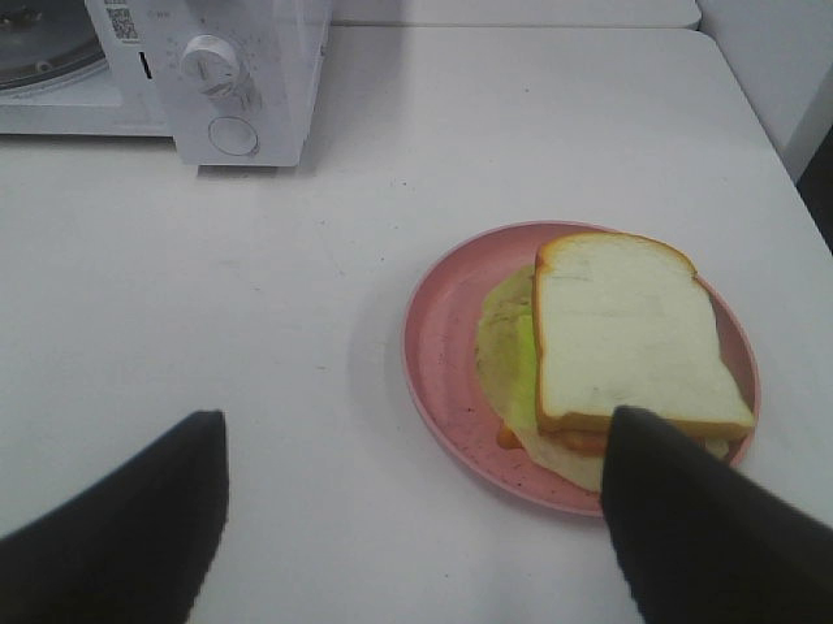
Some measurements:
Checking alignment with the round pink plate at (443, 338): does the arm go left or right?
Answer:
Right for the round pink plate at (443, 338).
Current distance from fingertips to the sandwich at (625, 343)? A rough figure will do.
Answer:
274 millimetres in a straight line.
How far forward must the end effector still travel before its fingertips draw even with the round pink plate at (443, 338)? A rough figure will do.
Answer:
Still 283 millimetres.
